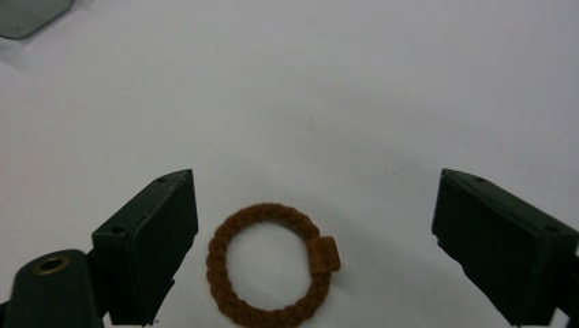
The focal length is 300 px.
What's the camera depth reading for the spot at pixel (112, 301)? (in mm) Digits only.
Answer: 65
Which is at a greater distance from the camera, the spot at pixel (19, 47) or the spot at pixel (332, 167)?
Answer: spot at pixel (19, 47)
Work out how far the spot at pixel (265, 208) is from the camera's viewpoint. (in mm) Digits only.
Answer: 138
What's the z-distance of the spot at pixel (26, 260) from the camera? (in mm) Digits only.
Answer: 131
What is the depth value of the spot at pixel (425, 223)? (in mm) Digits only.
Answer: 140
